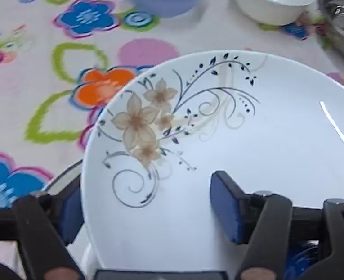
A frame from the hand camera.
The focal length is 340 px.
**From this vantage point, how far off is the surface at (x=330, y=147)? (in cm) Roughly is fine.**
About 19 cm from the camera.

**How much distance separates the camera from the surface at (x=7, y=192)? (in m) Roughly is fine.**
Somewhere near 0.23 m.

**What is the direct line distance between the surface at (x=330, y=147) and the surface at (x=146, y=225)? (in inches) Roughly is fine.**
It comes to 5 in.

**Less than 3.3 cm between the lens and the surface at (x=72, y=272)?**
nope

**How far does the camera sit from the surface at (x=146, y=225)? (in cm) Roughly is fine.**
I'd estimate 15 cm.

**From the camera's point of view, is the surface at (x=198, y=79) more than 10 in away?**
nope

